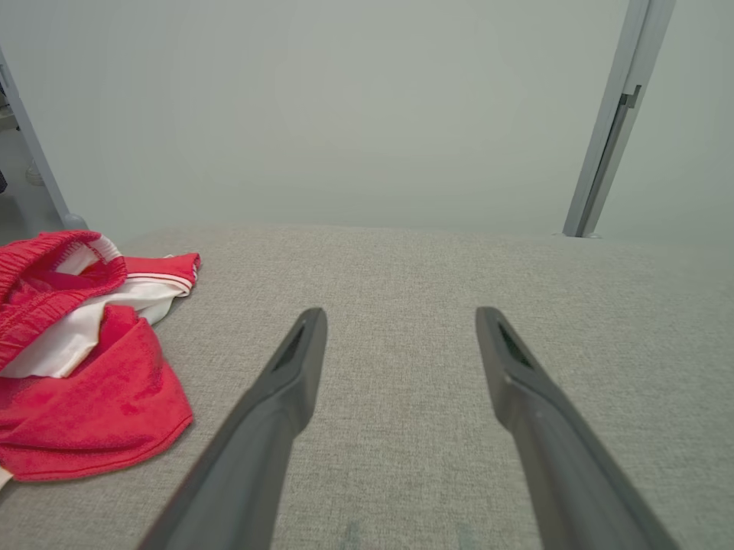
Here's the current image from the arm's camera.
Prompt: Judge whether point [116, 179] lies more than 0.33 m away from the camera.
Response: Yes.

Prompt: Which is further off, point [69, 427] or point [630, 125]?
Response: Point [630, 125].

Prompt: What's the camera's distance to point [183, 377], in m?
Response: 0.239 m.

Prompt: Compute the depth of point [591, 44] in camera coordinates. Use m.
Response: 0.530 m.

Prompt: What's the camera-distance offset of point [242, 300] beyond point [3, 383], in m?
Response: 0.092 m.

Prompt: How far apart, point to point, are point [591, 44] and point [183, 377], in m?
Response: 0.675 m.

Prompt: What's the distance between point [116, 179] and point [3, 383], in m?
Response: 0.645 m.

